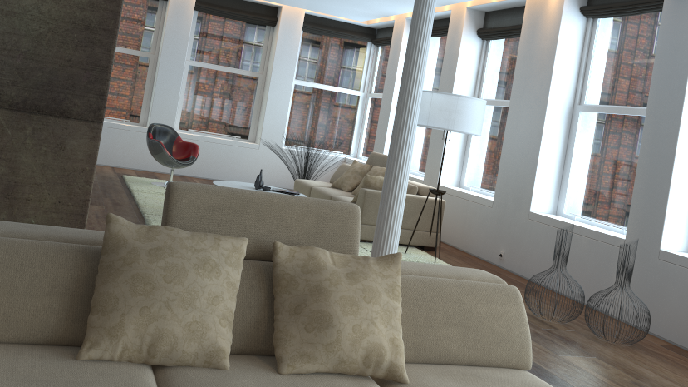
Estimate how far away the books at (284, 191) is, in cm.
802.9
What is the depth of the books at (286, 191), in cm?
805.3
